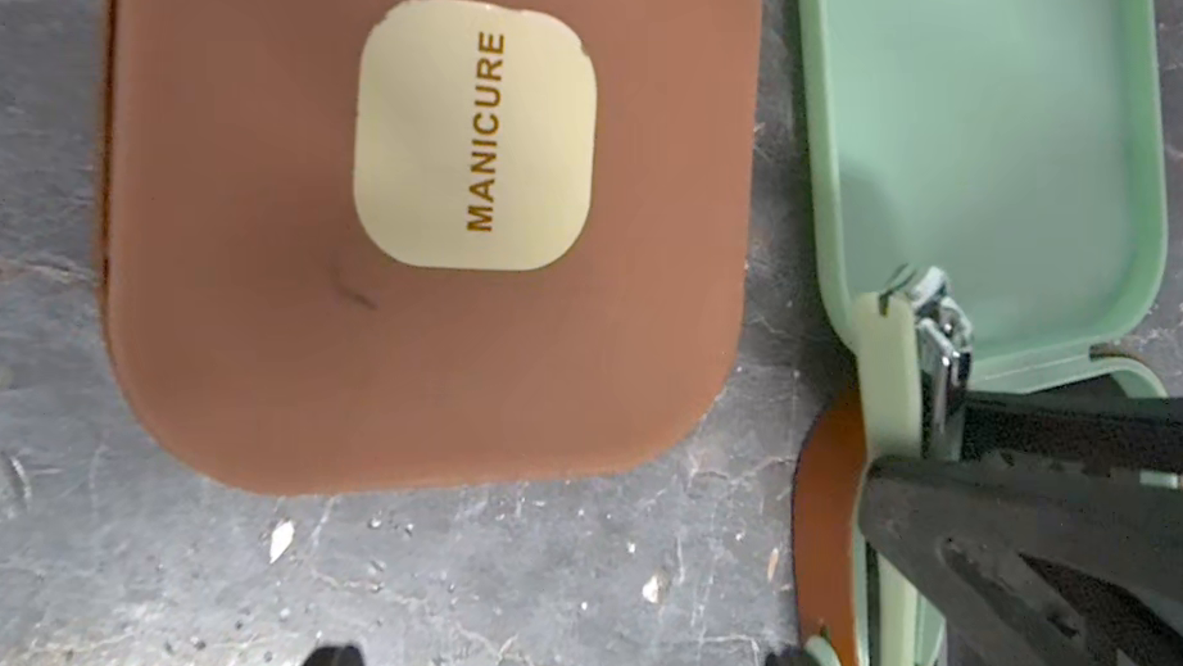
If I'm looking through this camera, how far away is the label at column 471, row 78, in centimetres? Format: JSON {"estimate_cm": 13.7}
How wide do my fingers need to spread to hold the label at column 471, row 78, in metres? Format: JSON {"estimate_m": 0.039}
